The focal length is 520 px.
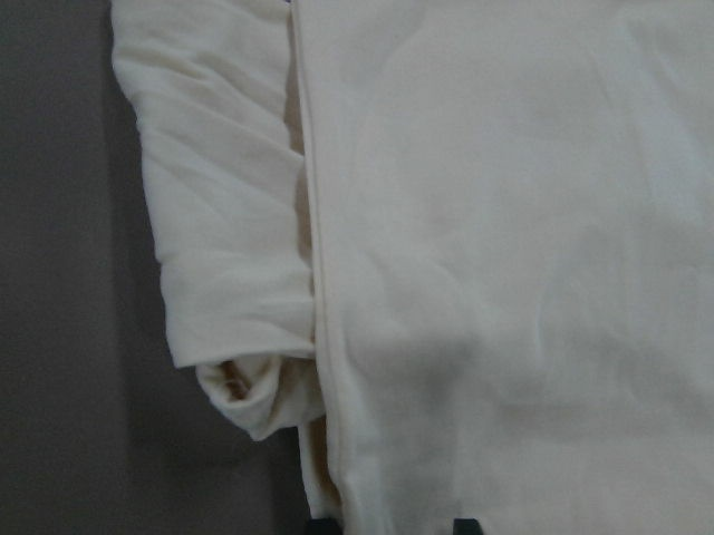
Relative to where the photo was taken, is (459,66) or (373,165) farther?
(459,66)

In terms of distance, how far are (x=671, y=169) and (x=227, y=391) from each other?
175mm

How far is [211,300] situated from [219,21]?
96mm

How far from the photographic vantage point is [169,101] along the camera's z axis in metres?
0.150

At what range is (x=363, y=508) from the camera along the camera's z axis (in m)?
0.142

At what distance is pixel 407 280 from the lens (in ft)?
0.500

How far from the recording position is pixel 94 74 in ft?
0.558

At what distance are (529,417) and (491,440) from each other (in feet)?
0.050

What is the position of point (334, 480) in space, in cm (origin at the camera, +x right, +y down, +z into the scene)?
(-0.6, 5.8, 14.3)

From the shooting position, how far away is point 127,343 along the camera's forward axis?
0.509 feet

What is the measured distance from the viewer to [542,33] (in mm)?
198

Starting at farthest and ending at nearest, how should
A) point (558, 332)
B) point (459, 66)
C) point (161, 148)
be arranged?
point (459, 66), point (558, 332), point (161, 148)

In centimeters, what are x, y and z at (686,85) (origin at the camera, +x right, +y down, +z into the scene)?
(12.8, -7.2, 20.2)

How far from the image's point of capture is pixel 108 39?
17.3 centimetres

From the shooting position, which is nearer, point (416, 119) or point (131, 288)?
point (131, 288)

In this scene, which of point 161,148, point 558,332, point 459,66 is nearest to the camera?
point 161,148

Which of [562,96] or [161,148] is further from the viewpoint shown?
[562,96]

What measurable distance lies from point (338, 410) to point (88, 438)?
0.074 m

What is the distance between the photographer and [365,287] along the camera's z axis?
0.147m

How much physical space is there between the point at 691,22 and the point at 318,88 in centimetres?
15.4

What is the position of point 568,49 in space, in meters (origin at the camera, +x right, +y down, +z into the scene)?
(0.080, -0.085, 0.198)

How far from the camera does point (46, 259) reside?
0.156 meters

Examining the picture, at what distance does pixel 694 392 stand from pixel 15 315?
0.727 feet
